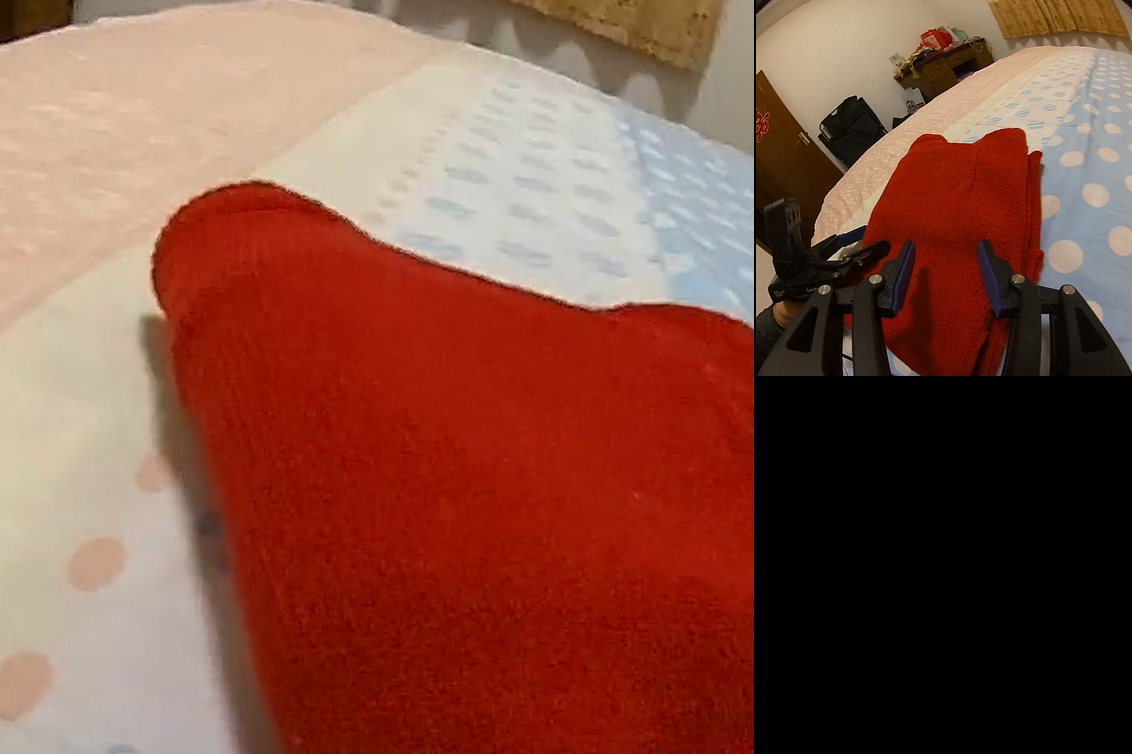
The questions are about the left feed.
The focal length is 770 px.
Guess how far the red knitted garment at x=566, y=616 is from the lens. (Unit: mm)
Roughly 103 mm
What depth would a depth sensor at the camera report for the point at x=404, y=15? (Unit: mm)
Roughly 2059 mm
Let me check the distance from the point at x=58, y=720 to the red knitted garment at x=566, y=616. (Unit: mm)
Roughly 84 mm
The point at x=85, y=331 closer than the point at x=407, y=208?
Yes
